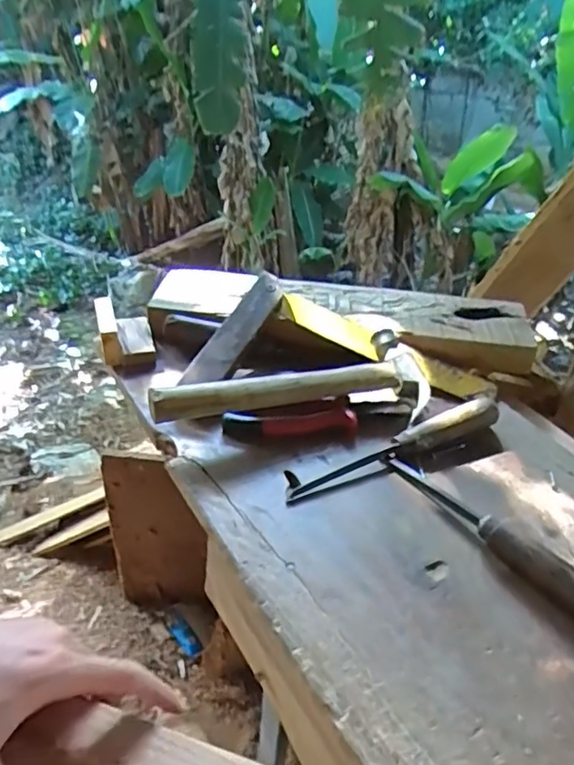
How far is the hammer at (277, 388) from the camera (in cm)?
60.0
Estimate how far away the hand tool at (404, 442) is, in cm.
55.9
